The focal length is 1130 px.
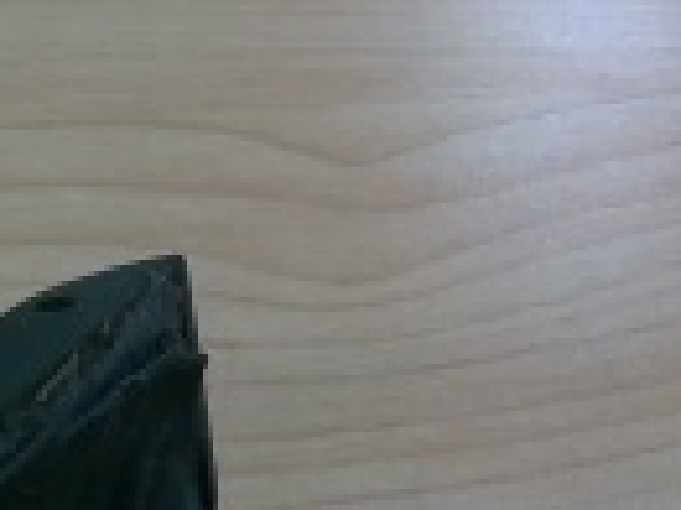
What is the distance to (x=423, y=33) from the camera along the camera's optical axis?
20.4 centimetres

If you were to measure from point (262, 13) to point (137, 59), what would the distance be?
2.4 centimetres

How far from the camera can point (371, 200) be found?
0.17 m

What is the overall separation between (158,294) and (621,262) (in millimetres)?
91

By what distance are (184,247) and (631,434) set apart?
0.223 feet

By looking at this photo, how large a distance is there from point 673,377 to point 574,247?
27 mm

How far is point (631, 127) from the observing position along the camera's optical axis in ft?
0.60

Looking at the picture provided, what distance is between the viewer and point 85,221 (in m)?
0.17

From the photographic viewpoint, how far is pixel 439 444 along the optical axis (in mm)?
142

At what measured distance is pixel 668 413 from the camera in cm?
14.3

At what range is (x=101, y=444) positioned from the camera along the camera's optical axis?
7.9cm

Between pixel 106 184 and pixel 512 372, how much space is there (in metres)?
0.07

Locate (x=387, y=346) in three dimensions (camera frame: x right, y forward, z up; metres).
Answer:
(0.007, 0.153, -0.012)

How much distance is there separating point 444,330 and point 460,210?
0.02m

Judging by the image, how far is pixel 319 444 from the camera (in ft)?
0.47

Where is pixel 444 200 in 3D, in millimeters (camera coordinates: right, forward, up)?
(16, 173, 8)

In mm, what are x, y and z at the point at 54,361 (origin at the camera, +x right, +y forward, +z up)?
(-17, 79, -7)

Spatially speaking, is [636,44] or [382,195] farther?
[636,44]

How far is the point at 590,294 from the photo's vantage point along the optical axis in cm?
15.8
